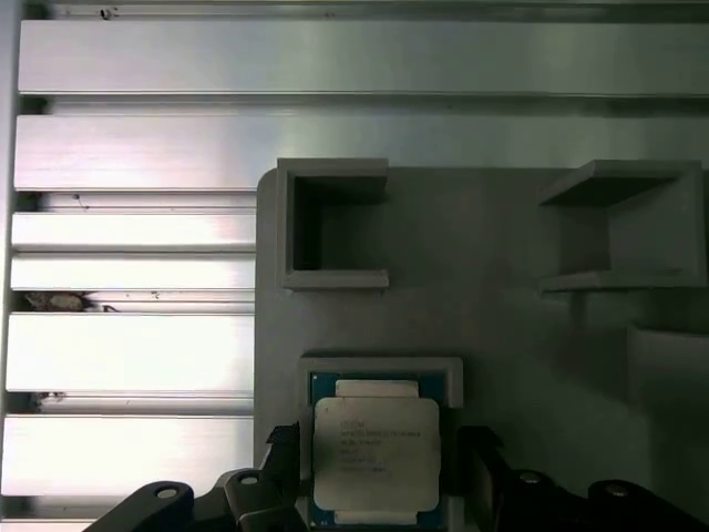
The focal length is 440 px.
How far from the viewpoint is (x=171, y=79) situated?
0.576 ft

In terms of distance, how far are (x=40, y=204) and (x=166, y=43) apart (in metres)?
0.083

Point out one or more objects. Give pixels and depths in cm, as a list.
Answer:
- grey tray [504,334]: 16.4 cm
- cpu [377,447]: 14.8 cm

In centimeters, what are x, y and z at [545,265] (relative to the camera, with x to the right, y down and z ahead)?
(7.2, -0.2, 16.5)

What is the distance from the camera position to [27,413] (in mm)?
172

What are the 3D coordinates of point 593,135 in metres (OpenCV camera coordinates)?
(0.096, -0.054, 0.174)

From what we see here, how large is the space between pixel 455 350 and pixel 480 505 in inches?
2.19

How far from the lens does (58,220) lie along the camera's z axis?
0.174 m

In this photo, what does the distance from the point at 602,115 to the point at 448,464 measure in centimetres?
14.8

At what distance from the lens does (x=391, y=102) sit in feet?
0.576

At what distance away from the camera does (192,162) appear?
0.174 m

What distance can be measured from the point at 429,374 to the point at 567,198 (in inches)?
3.16

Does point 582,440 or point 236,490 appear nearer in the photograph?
point 236,490

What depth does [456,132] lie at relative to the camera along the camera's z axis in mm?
174

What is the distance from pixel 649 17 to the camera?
0.584 feet

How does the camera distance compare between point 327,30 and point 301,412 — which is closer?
point 301,412

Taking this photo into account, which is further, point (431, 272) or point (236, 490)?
point (431, 272)

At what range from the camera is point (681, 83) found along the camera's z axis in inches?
6.87
